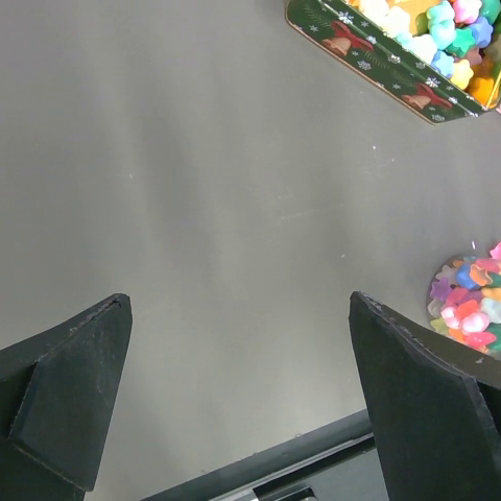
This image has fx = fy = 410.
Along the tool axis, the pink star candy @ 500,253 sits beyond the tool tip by 173 mm.
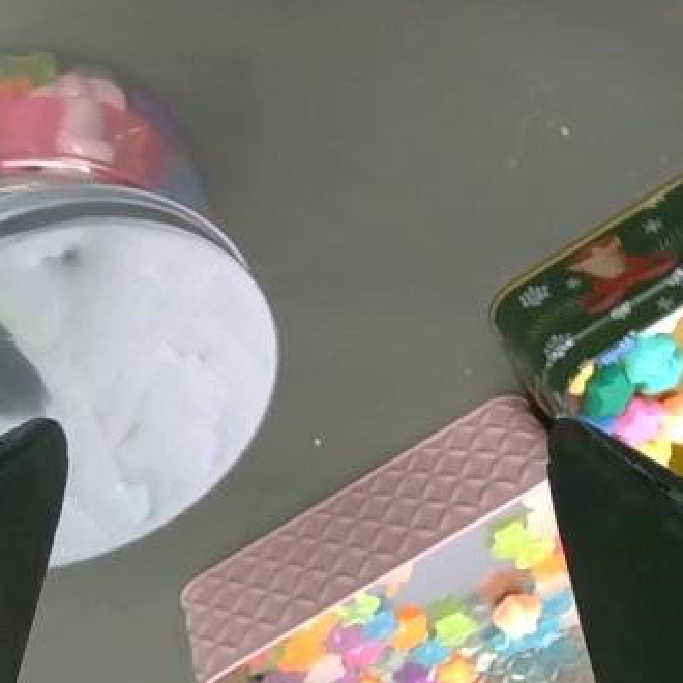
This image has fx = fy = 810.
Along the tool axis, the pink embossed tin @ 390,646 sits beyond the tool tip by 51 mm.
